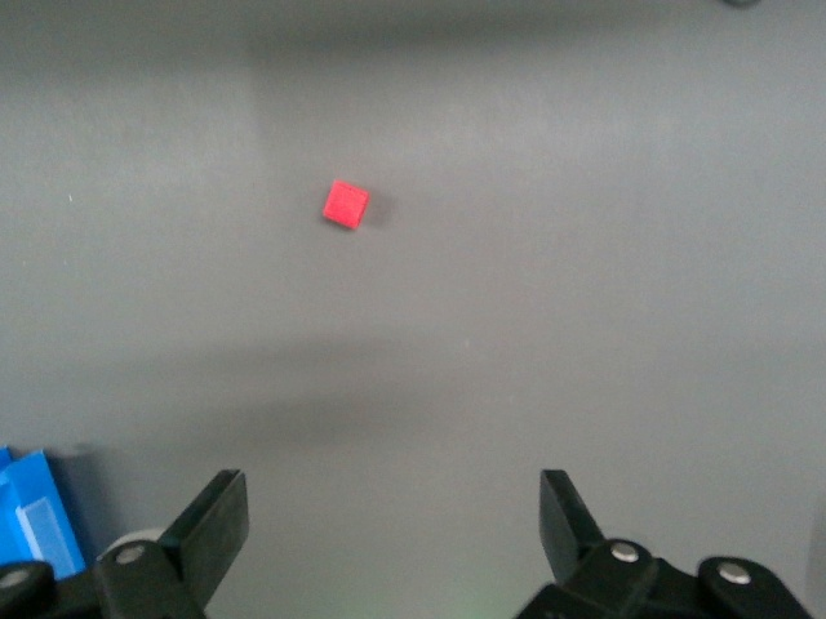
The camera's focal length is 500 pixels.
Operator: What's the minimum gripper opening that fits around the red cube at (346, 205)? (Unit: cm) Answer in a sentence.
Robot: The red cube at (346, 205) is roughly 4.0 centimeters across.
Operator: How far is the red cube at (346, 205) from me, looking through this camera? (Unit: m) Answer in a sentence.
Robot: In camera coordinates, the red cube at (346, 205) has a depth of 0.502 meters.
